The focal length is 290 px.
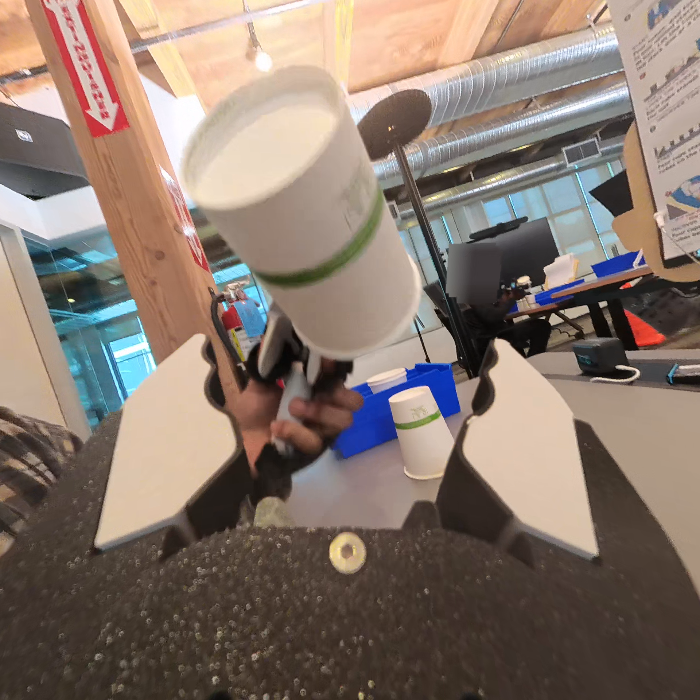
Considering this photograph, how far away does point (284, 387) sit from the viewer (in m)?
0.27

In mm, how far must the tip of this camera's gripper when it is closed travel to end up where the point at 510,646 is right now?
117

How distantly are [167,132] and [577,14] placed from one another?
4.04 meters

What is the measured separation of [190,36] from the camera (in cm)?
210.4

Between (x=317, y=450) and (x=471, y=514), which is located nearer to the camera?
(x=471, y=514)

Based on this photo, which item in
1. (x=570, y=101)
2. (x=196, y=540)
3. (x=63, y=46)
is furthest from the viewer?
(x=570, y=101)

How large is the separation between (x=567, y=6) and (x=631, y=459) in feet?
14.98

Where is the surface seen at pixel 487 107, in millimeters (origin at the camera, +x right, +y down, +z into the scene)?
(1409, -2491, 3015)

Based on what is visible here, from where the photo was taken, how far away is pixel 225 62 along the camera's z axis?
2347mm

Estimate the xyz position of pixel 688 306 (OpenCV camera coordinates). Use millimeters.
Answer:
(2452, -313, 2129)

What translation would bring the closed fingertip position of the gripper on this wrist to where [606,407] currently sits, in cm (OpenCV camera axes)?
(37.2, 9.2, 28.1)

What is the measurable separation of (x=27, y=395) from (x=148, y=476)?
241.5 centimetres

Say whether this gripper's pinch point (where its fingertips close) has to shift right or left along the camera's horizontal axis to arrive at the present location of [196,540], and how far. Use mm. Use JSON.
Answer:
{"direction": "left", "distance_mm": 32}

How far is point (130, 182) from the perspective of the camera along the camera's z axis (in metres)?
0.80

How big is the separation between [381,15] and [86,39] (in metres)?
2.59

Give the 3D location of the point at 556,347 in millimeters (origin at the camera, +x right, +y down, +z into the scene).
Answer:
(2868, -28, 4071)

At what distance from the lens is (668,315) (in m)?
2.18

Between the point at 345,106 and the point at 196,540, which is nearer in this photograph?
the point at 196,540

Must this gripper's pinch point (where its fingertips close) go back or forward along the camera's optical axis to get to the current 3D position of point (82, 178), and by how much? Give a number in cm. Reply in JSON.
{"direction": "forward", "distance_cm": 195.4}

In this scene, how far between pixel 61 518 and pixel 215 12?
3.13 meters

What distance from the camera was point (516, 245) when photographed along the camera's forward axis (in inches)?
174.79

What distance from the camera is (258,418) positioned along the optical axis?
0.879ft

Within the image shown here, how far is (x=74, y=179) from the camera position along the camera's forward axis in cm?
207.4

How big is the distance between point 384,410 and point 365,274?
19.38 inches

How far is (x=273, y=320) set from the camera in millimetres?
221

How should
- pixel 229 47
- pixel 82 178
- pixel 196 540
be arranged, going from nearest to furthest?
pixel 196 540, pixel 82 178, pixel 229 47

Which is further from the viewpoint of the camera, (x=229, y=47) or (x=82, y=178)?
(x=229, y=47)
